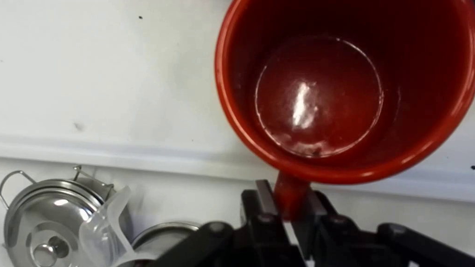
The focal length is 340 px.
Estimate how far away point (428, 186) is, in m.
0.245
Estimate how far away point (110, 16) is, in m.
0.274
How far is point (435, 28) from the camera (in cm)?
12.6
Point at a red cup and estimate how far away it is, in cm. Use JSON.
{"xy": [319, 97], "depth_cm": 17.3}
